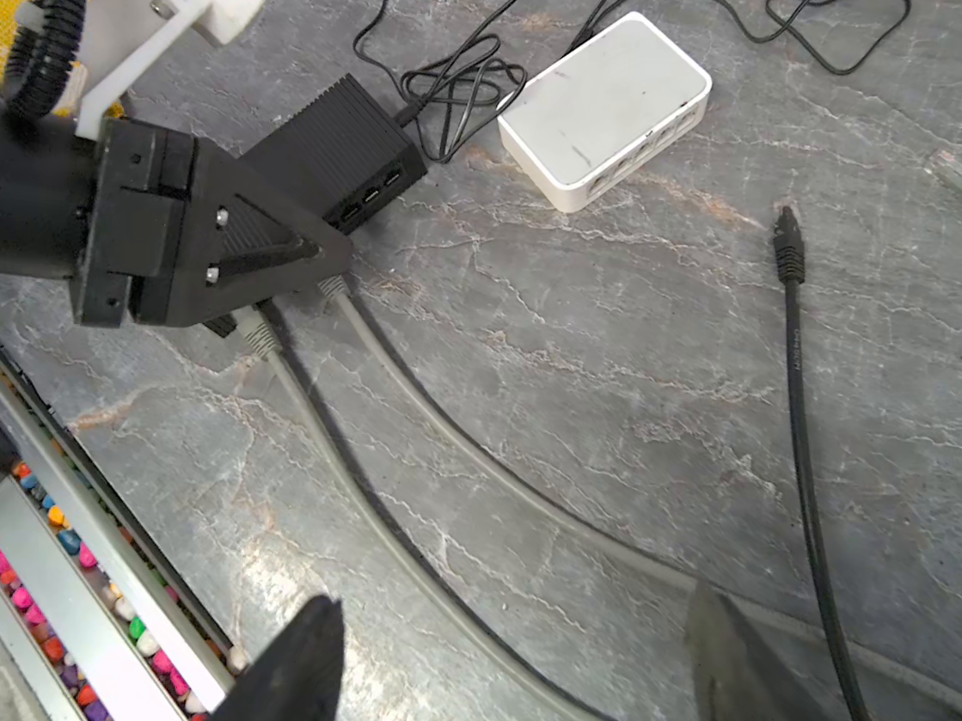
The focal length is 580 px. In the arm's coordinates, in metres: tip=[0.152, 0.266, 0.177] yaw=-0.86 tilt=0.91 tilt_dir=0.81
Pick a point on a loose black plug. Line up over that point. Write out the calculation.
Loose black plug: at (787, 241)
Spot straight below the gripper: (562, 601)
Offset right in the picture ~ 0.114 m
Offset up in the picture ~ 0.143 m
Picture right, in the arm's axes = (cos(yaw), sin(yaw)) = (cos(-0.86), sin(-0.86)) = (0.652, -0.758)
Picture up, in the arm's axes = (-sin(yaw), cos(yaw)) = (0.758, 0.652)
Move = offset right * picture right + offset up * picture up = 0.114 * (0.652, -0.758) + 0.143 * (0.758, 0.652) = (0.183, 0.007) m
Target = tip + move = (0.152, 0.266) + (0.183, 0.007) = (0.335, 0.273) m
Distance to move = sqrt(0.183**2 + 0.007**2) = 0.183 m
Lined up to begin with (within 0.02 m)? 0.183 >= 0.02, so no
